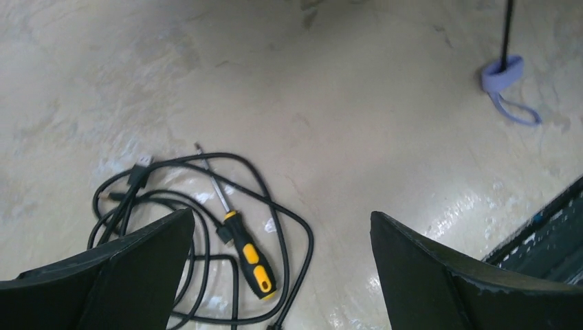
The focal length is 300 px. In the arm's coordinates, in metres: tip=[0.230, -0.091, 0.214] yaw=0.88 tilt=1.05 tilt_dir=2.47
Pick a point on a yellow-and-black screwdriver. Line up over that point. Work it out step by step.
Yellow-and-black screwdriver: pixel (247, 254)
Where the gripper would land: (294, 223)
Gap right in the picture ≈ -0.050 m
Gap up in the picture ≈ -0.034 m
Picture right, in the arm's axes = (cos(yaw), sin(yaw)) = (cos(0.88), sin(0.88)) = (0.637, 0.771)
Picture up, in the arm's axes = (-sin(yaw), cos(yaw)) = (-0.771, 0.637)
Move = gap right × picture right + gap up × picture up = -0.050 × (0.637, 0.771) + (-0.034) × (-0.771, 0.637) = (-0.006, -0.060) m
New position = tip + move = (0.230, -0.091) + (-0.006, -0.060) = (0.224, -0.151) m
Distance to move = √((-0.006)² + (-0.060)²) = 0.060 m
Already lined up (within 0.02 m)? 0.060 ≥ 0.02, so no
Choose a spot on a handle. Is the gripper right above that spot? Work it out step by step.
Handle: pixel (502, 72)
Where the gripper would land: (294, 223)
Gap right in the picture ≈ 0.253 m
Gap up in the picture ≈ 0.179 m
Picture right, in the arm's axes = (cos(yaw), sin(yaw)) = (cos(0.88), sin(0.88)) = (0.637, 0.771)
Picture up, in the arm's axes = (-sin(yaw), cos(yaw)) = (-0.771, 0.637)
Move = gap right × picture right + gap up × picture up = 0.253 × (0.637, 0.771) + 0.179 × (-0.771, 0.637) = (0.023, 0.309) m
New position = tip + move = (0.230, -0.091) + (0.023, 0.309) = (0.253, 0.218) m
Distance to move = √(0.023² + 0.309²) = 0.310 m
Lined up (within 0.02 m)? 0.310 ≥ 0.02, so no
